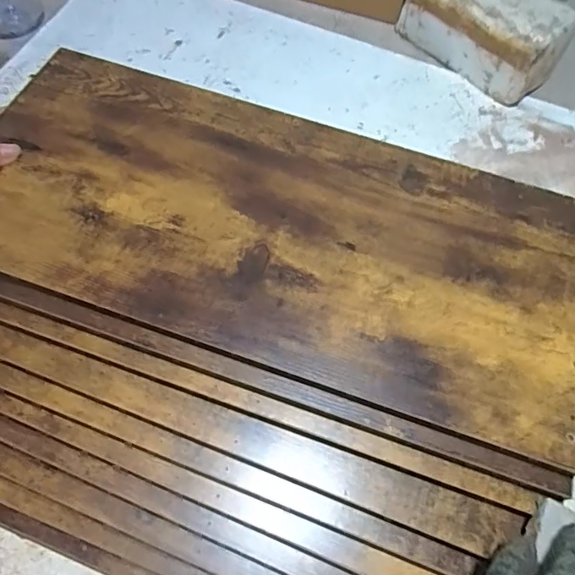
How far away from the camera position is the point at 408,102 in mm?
740

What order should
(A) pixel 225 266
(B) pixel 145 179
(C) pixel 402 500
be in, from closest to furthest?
(C) pixel 402 500 → (A) pixel 225 266 → (B) pixel 145 179

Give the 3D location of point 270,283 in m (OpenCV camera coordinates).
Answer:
(-0.015, -0.002, 0.421)

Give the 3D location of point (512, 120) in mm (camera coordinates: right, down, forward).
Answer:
(326, -240, 740)

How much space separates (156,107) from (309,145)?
0.168 m

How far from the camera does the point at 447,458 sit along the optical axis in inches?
14.92

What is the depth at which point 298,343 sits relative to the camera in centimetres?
39.4

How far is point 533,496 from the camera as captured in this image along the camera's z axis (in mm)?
375

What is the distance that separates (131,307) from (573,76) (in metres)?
0.778

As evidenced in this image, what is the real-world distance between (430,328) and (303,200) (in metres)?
0.167

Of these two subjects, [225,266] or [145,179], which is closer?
[225,266]

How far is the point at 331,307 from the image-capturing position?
416mm

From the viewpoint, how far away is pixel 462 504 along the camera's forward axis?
0.378 m

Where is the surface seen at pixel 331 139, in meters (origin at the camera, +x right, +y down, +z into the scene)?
(0.045, -0.152, 0.518)

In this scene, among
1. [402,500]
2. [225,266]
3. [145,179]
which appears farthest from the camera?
[145,179]

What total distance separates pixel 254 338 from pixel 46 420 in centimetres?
19.4

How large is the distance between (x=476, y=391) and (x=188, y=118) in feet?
1.260

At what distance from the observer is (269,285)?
16.54 inches

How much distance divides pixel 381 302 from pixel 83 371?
0.261 meters

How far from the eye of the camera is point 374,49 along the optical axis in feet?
2.633

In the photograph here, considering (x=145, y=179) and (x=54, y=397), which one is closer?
(x=54, y=397)

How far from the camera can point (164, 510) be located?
0.391m

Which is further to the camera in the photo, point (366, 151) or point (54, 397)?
point (366, 151)
